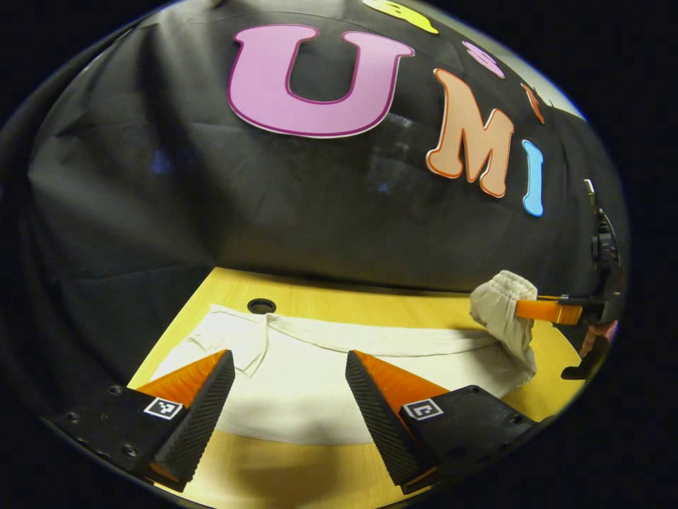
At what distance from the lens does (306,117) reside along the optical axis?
0.993 ft

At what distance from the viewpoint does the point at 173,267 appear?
0.395 m

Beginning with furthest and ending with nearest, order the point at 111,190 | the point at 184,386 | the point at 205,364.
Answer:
the point at 111,190 → the point at 205,364 → the point at 184,386

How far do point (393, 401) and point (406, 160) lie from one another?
0.385 meters

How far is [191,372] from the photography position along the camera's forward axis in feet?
0.281

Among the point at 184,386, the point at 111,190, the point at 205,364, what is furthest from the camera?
the point at 111,190

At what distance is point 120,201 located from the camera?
10.80 inches

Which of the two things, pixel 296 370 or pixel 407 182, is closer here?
pixel 296 370

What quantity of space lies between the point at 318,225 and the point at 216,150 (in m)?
0.243

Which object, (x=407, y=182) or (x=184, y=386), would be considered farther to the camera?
(x=407, y=182)

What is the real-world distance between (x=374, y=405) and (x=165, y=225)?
1.543 feet

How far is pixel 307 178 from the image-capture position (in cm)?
36.5

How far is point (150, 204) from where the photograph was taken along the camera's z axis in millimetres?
315

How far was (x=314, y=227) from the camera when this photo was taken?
1.367 ft

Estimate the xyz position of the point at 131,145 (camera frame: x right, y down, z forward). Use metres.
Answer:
(-0.363, -0.239, 0.234)

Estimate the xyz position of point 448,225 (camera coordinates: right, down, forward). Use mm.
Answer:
(225, -65, 421)

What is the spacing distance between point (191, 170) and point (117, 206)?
18.6 centimetres

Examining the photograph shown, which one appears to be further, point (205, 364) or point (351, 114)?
point (351, 114)

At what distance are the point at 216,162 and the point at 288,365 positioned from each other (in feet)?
1.270

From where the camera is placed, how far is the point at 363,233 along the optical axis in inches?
16.86

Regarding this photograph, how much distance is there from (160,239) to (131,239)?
0.072 meters

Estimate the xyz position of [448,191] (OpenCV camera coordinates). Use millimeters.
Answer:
(212, -133, 380)

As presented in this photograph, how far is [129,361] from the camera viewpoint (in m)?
0.320
